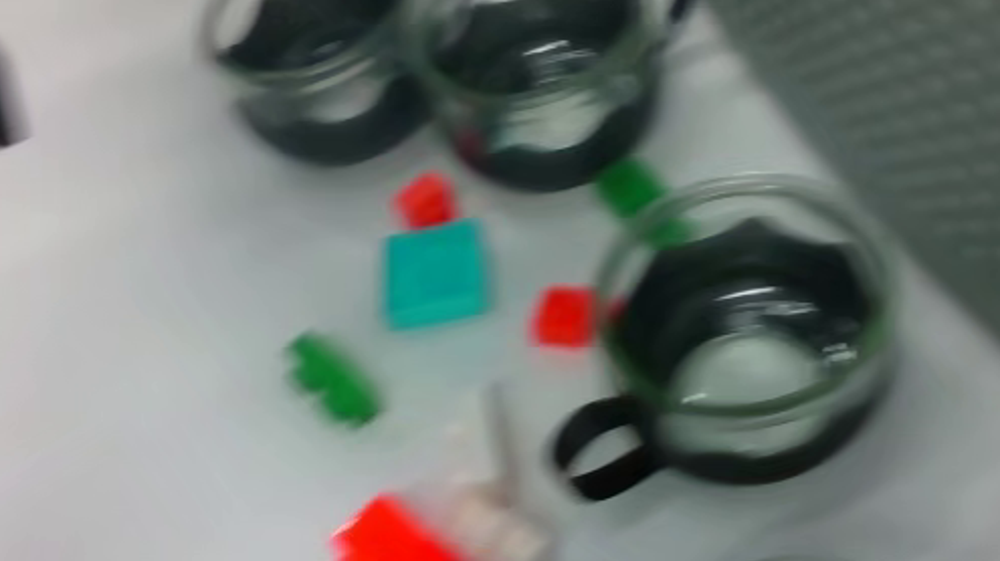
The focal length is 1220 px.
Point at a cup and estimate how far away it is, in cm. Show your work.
Location: (536, 41)
Edge pixels: (411, 62), (659, 62)
Size in pixels = 659 - 411 = 248 px
Physical size ≈ 7.6 cm
Distance from the camera = focal length × physical size / size in pixels = 1220 × 7.6 / 248 = 37.4 cm
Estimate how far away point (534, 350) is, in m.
0.36
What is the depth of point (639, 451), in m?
0.32
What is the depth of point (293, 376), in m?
0.38
